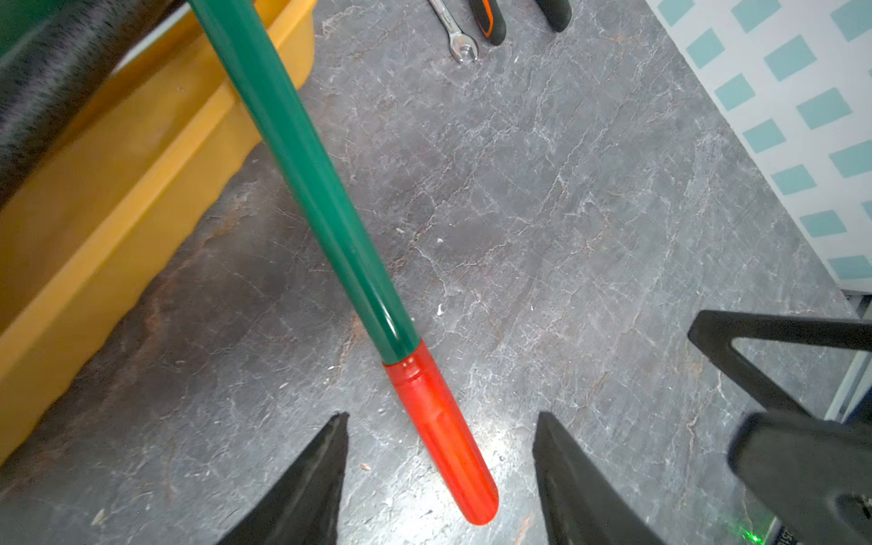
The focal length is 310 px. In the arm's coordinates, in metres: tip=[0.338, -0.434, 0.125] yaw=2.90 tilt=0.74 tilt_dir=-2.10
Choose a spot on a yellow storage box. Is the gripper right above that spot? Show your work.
Yellow storage box: pixel (168, 173)
Spot straight below the gripper: (406, 401)
Error right in the picture ≈ -0.102 m
Error up in the picture ≈ 0.088 m
Picture right, in the arm's axes = (cos(yaw), sin(yaw)) = (cos(2.90), sin(2.90)) = (-0.971, 0.239)
Picture up, in the arm's axes = (-sin(yaw), cos(yaw)) = (-0.239, -0.971)
Move = error right × picture right + error up × picture up = -0.102 × (-0.971, 0.239) + 0.088 × (-0.239, -0.971) = (0.078, -0.110) m
Target = tip + move = (0.338, -0.434) + (0.078, -0.110) = (0.416, -0.544) m
Length of the move = √(0.078² + (-0.110)²) = 0.135 m
Lined up (within 0.02 m)? 0.135 ≥ 0.02, so no
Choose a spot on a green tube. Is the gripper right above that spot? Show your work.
Green tube: pixel (231, 23)
Spot straight below the gripper: (406, 401)
Error right in the picture ≈ -0.080 m
Error up in the picture ≈ 0.141 m
Picture right, in the arm's axes = (cos(yaw), sin(yaw)) = (cos(2.90), sin(2.90)) = (-0.971, 0.239)
Picture up, in the arm's axes = (-sin(yaw), cos(yaw)) = (-0.239, -0.971)
Move = error right × picture right + error up × picture up = -0.080 × (-0.971, 0.239) + 0.141 × (-0.239, -0.971) = (0.044, -0.156) m
Target = tip + move = (0.338, -0.434) + (0.044, -0.156) = (0.382, -0.590) m
Length of the move = √(0.044² + (-0.156)²) = 0.162 m
Lined up (within 0.02 m)? 0.162 ≥ 0.02, so no
